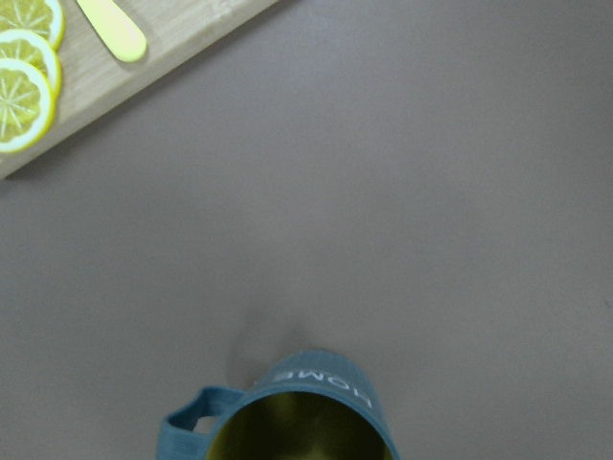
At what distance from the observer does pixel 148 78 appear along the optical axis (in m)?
0.287

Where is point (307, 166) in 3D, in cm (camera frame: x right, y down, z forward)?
(0.0, -4.0, 28.1)

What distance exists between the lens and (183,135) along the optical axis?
290 mm

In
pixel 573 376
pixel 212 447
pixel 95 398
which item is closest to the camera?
pixel 212 447

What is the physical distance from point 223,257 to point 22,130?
14.7cm

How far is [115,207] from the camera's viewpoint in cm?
28.9

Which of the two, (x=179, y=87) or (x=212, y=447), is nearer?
(x=212, y=447)

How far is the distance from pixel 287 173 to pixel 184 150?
0.070 meters

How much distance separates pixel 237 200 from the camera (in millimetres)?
283

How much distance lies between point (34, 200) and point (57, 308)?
0.241 ft

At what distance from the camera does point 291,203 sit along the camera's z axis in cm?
28.0

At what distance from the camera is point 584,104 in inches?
10.67

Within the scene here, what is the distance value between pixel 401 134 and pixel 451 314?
0.377 feet

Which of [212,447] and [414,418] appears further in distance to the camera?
[414,418]

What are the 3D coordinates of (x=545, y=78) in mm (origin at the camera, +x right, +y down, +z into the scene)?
(148, -93, 274)

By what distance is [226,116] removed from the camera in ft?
0.947

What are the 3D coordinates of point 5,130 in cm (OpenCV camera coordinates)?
(-18.9, -6.1, 27.5)

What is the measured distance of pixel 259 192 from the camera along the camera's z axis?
0.282 metres

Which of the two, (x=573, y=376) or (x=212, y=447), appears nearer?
(x=212, y=447)

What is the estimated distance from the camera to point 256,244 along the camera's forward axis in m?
0.279

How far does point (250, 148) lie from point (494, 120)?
0.154m

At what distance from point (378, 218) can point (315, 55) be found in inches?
4.48

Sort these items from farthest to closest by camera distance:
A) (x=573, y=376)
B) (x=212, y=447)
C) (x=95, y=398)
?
1. (x=95, y=398)
2. (x=573, y=376)
3. (x=212, y=447)
